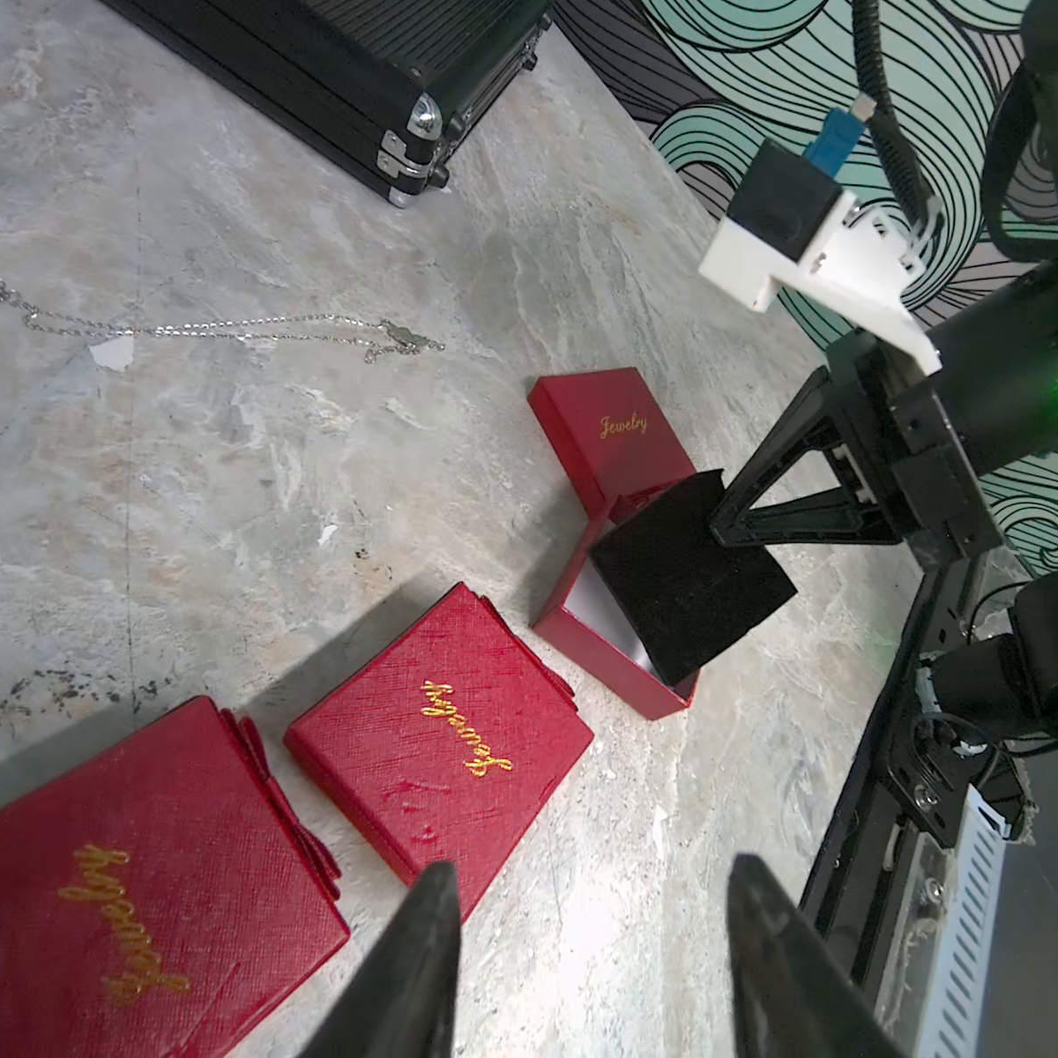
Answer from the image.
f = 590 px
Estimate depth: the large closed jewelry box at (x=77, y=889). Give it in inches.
6.1in
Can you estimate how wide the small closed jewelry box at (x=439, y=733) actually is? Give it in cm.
8.9cm
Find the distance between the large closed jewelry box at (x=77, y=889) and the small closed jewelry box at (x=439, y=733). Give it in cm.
10.3cm
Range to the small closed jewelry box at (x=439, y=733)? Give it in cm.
22.0cm
